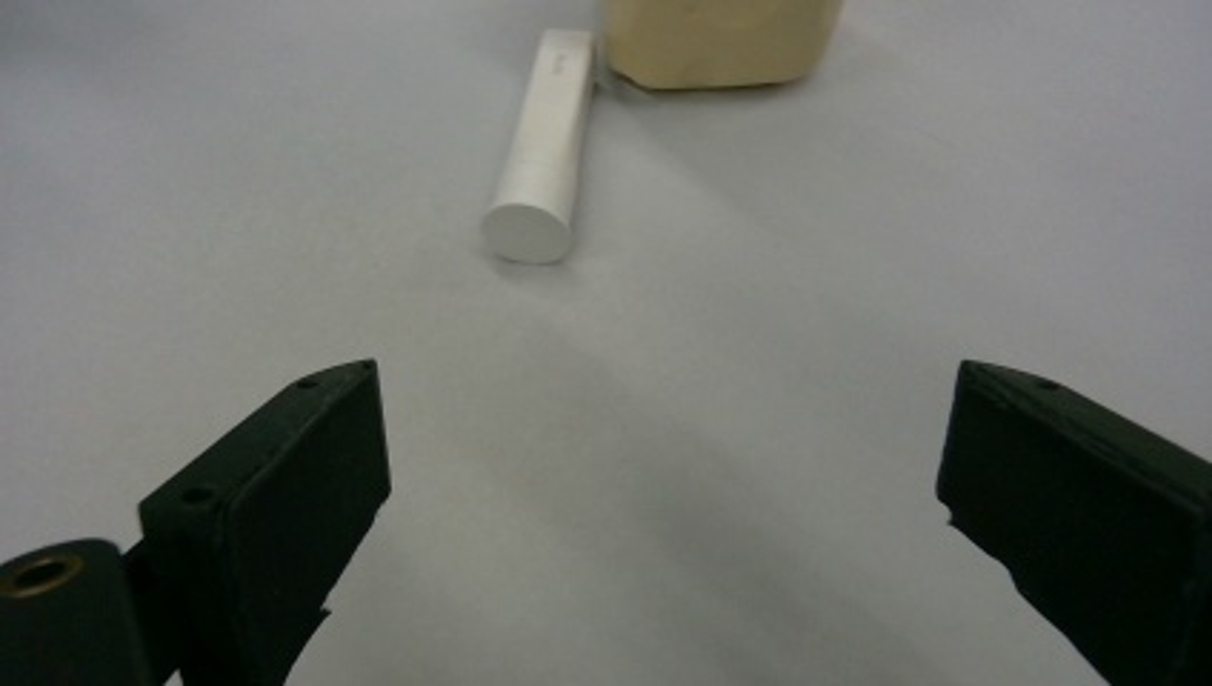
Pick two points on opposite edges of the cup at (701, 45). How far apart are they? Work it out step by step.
Actual span ~ 7.7 cm
Edge pixels: (604, 45), (827, 45)
Apparent span = 827 - 604 = 223 px
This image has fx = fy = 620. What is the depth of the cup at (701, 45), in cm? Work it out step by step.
Depth = focal length * actual span / apparent span = 620 * 7.7 / 223 = 21.4 cm
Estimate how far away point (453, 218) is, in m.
0.20
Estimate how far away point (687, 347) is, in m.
0.18
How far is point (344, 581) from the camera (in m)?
0.15
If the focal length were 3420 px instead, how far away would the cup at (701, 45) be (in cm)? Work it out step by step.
Depth = focal length * actual span / apparent span = 3420 * 7.7 / 223 = 118.1 cm
